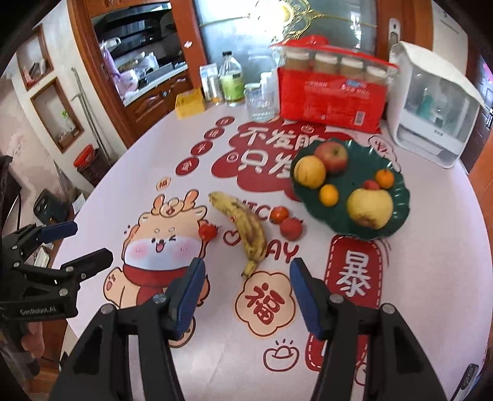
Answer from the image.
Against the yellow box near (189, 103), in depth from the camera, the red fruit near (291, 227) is closer.
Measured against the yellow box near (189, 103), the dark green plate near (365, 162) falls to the right in the image.
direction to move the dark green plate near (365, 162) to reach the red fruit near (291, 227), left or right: left
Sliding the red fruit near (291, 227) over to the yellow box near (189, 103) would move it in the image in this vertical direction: up.
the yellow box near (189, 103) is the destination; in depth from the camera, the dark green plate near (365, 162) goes farther
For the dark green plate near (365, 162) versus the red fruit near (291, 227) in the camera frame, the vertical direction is up.
